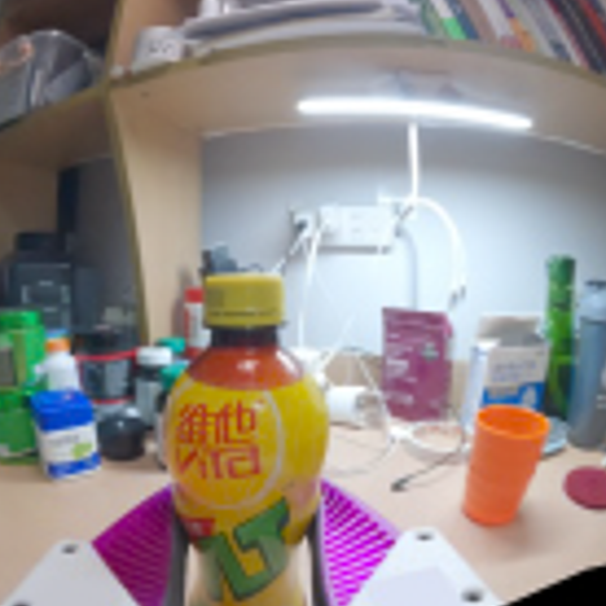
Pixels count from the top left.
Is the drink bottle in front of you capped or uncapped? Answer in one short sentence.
The bottle is capped.
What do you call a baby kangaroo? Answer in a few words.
A joey
Give the depth of the orange plastic cup at pixel <507, 463> relative to the camera. Give it in cm. No need to be exact. Just the number.
26
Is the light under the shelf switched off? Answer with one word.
No
Please estimate how far the point at pixel <63, 414> lies from the orange plastic cup at pixel <507, 463>. Give it in cm. No need to be exact. Just the number.
40
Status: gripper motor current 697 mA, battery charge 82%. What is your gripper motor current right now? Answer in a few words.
697 mA
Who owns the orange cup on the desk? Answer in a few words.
I can't tell from the photo.
is the point at pixel <248, 458> behind the point at pixel <63, 414> depth-wise
Reply YES or NO.
NO
